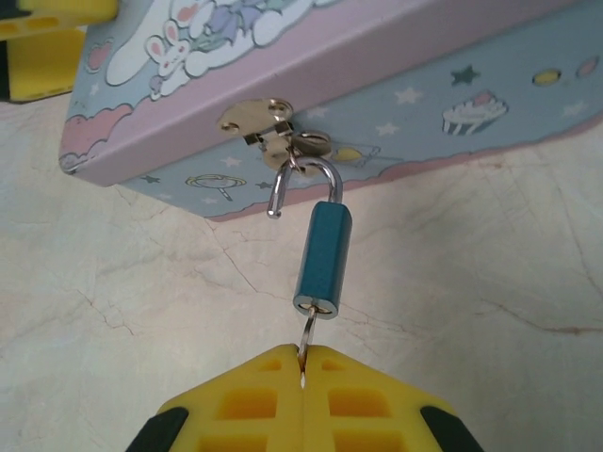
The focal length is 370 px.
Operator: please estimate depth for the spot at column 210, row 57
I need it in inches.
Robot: Somewhere near 3.8 in.
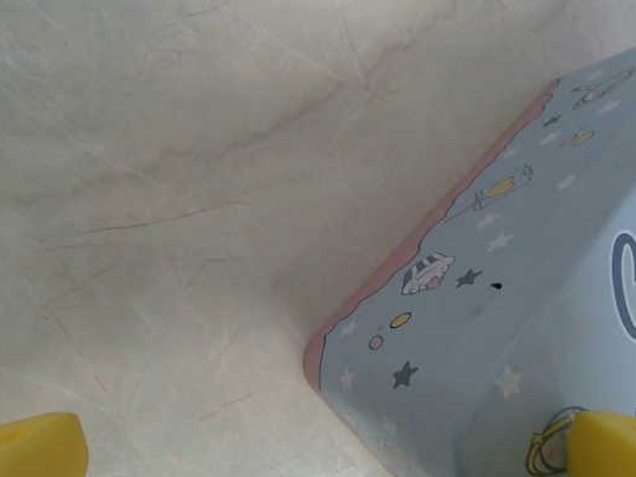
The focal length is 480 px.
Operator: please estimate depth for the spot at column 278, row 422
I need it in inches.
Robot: Somewhere near 5.7 in.
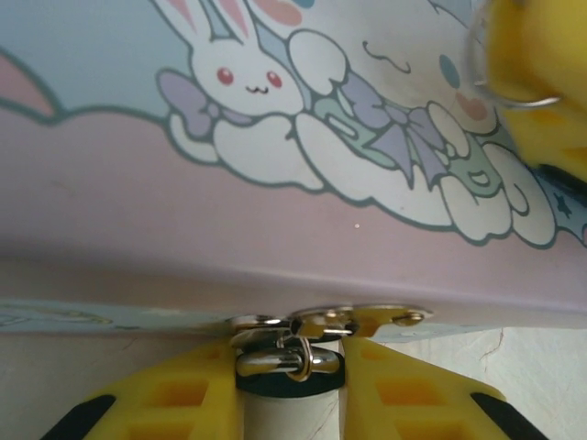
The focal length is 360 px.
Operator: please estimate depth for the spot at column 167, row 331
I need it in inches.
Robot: Somewhere near 3.5 in.
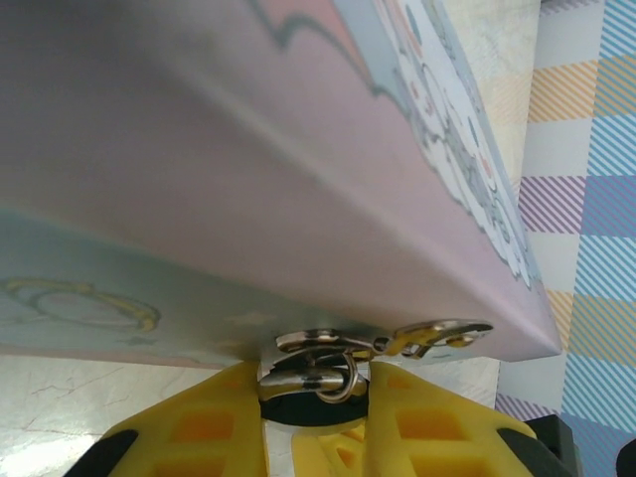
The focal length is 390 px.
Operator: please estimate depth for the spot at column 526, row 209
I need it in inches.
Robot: Somewhere near 24.4 in.
